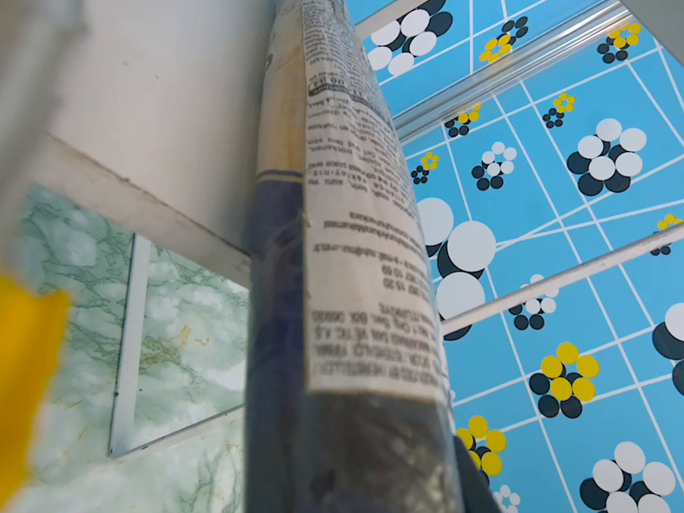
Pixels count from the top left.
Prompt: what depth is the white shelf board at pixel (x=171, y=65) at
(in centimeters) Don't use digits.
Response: eleven centimetres

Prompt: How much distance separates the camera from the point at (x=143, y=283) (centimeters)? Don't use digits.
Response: twenty-nine centimetres

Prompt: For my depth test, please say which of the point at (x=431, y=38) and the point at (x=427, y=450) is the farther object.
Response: the point at (x=431, y=38)

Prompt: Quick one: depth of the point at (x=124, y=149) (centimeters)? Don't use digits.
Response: eight centimetres

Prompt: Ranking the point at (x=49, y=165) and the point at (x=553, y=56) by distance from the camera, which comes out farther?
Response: the point at (x=553, y=56)

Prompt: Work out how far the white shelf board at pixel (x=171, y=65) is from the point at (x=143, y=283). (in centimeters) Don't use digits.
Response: twenty-one centimetres

